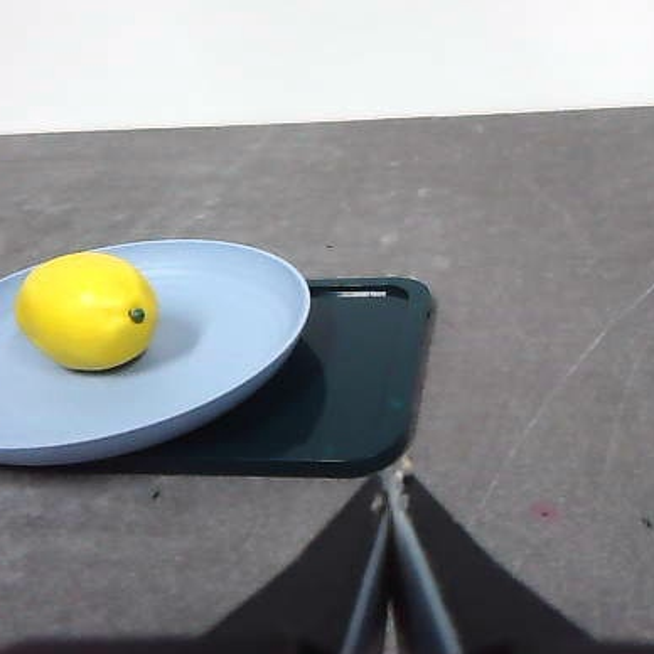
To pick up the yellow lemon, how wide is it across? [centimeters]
6.6 cm

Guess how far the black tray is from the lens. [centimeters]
34.3 cm

